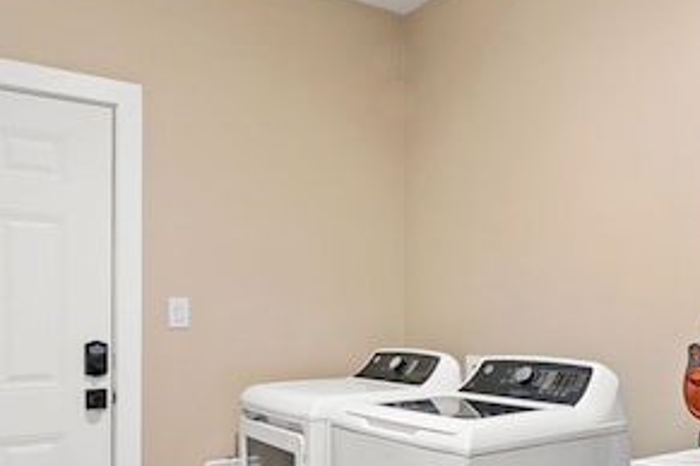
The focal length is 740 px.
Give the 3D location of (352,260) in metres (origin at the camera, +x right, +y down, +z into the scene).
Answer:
(0.02, 0.14, 3.40)

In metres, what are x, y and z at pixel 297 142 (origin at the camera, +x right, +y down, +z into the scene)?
(-0.22, -0.38, 3.32)

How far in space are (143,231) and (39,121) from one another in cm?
50

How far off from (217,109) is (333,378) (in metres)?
1.22

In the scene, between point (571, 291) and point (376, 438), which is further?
point (571, 291)

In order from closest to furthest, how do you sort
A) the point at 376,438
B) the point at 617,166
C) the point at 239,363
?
the point at 376,438 < the point at 617,166 < the point at 239,363

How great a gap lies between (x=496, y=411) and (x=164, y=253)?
1477 mm

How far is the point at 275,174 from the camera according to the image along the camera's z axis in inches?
128

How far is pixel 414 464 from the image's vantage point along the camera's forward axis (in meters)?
1.86

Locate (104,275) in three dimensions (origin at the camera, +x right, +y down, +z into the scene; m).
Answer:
(-0.89, 0.17, 2.83)

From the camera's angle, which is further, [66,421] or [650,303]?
[66,421]

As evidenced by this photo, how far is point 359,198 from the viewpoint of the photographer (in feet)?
11.3

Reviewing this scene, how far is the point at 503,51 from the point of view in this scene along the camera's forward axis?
119 inches

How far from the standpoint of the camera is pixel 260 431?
8.86 ft

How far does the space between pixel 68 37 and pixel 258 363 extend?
55.2 inches

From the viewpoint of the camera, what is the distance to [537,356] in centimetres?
249

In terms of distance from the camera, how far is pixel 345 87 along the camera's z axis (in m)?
3.48

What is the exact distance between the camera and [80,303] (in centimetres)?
278

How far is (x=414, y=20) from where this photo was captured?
3.62 meters

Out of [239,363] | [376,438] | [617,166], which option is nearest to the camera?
[376,438]

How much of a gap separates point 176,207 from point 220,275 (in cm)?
31

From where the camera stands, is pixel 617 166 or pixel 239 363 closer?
pixel 617 166

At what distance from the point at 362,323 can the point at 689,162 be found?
1.65m
